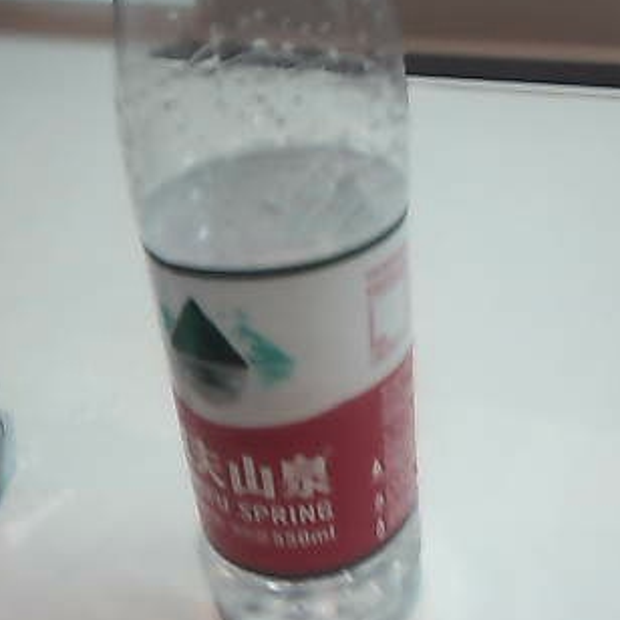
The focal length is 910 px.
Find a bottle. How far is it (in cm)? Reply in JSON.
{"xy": [262, 101], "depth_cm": 17.4}
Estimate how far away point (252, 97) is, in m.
0.173
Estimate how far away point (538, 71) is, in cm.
64.0
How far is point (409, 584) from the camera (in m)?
0.263
